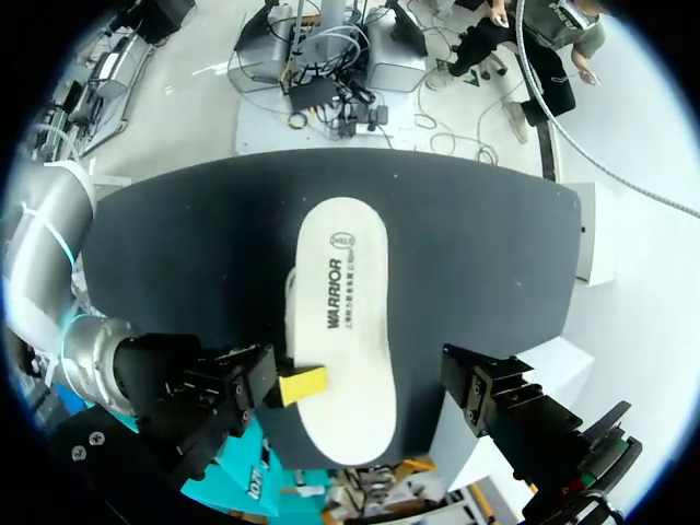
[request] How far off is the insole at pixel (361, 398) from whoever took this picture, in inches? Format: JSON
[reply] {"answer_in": 7}
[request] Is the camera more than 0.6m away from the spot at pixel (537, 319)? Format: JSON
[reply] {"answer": false}
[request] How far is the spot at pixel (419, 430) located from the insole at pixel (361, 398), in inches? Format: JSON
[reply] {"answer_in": 15}
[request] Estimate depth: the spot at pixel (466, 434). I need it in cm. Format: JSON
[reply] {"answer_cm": 29}
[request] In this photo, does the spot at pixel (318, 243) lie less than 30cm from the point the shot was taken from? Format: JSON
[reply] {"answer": true}
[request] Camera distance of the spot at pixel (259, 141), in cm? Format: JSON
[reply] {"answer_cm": 80}
